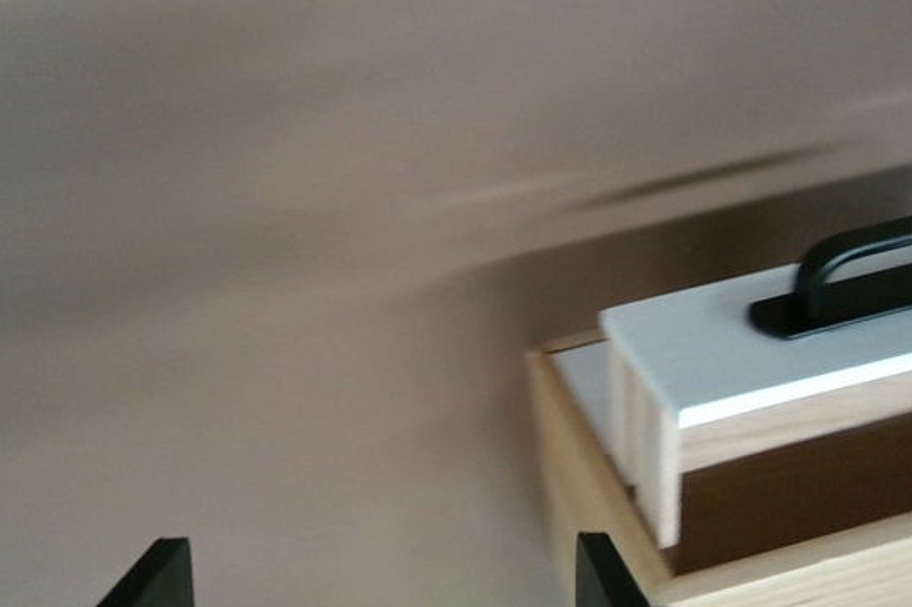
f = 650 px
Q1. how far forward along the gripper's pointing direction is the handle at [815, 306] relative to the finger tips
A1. 0.114 metres more.

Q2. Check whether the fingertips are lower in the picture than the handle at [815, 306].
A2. Yes.

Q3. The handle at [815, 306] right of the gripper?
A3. yes

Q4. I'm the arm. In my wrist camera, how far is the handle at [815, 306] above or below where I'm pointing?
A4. 0.050 metres up.

